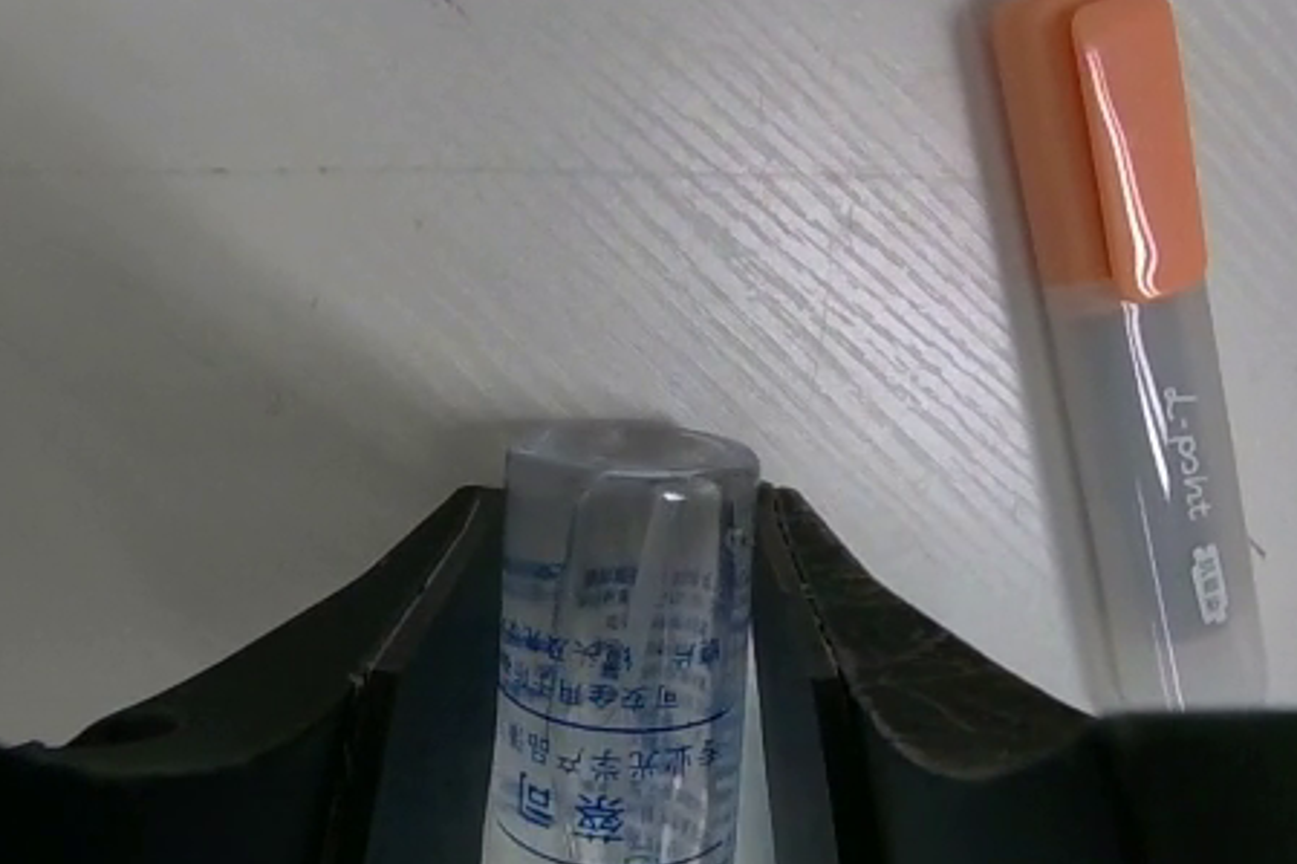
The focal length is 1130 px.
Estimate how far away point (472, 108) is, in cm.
14.3
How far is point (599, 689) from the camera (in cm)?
12.9
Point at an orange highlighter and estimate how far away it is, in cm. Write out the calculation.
Position in the image: (1084, 41)
Edge pixels: (1054, 355), (1211, 329)
Apparent size = √((1211 − 1054)² + (355 − 329)²) = 159 px
Actual size ≈ 2.2 cm
Depth = focal length × actual size ÷ apparent size = 1130 × 2.2 ÷ 159 = 15.6 cm
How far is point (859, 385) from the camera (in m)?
0.16
